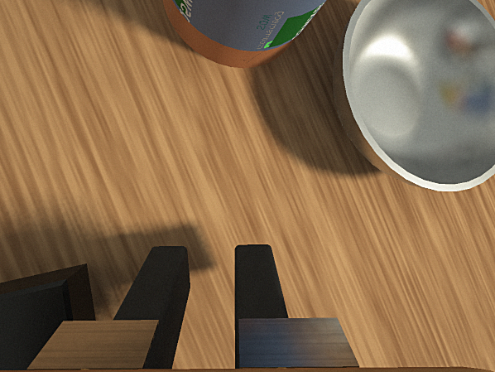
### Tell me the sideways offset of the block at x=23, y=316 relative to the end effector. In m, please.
Left: 0.054 meters.

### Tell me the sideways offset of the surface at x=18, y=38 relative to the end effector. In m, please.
Left: 0.078 meters.

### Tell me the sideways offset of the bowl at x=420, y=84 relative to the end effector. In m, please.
Right: 0.111 meters.

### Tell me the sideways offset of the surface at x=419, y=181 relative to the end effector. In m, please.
Right: 0.084 meters.

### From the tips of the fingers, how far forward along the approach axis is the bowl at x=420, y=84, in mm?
71 millimeters.

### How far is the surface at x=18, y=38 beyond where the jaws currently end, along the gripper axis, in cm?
3.0 centimeters.

